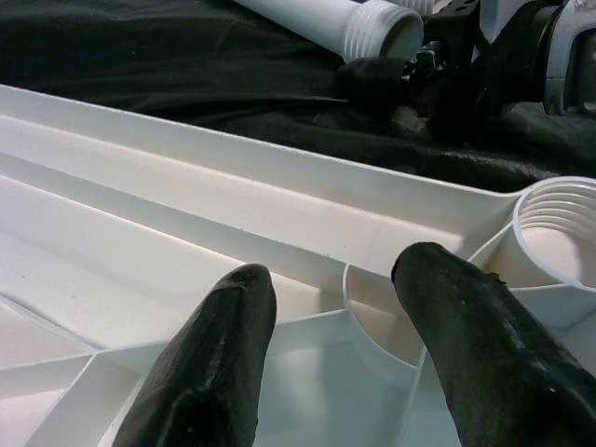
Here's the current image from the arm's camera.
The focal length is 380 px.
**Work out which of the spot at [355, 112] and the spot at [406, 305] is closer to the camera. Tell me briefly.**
The nearer one is the spot at [406, 305].

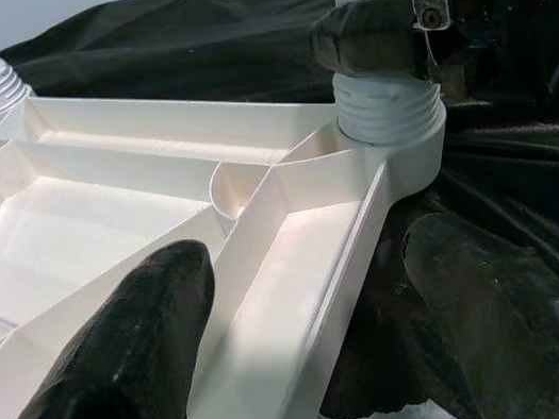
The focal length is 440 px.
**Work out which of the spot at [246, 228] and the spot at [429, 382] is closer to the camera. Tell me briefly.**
The nearer one is the spot at [429, 382].

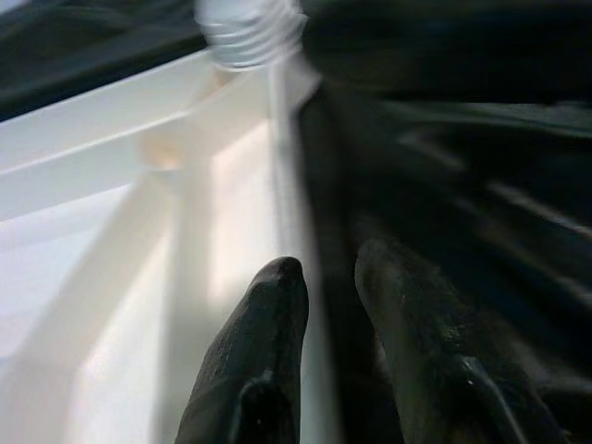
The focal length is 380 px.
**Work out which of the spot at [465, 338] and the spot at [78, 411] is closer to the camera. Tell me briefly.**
The nearer one is the spot at [465, 338].

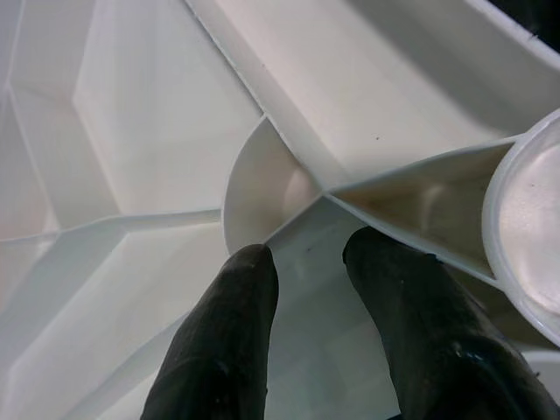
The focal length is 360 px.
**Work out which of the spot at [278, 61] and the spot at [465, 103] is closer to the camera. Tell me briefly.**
The nearer one is the spot at [465, 103].

